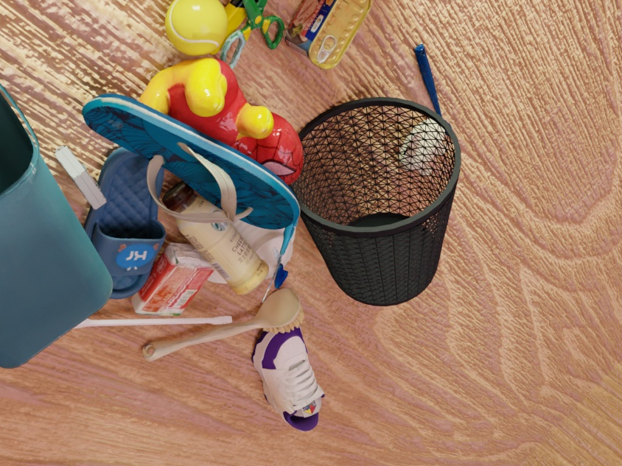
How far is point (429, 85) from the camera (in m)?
0.995
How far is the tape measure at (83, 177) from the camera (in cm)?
74.1
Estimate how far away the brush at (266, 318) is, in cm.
103.4
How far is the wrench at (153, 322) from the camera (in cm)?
92.6
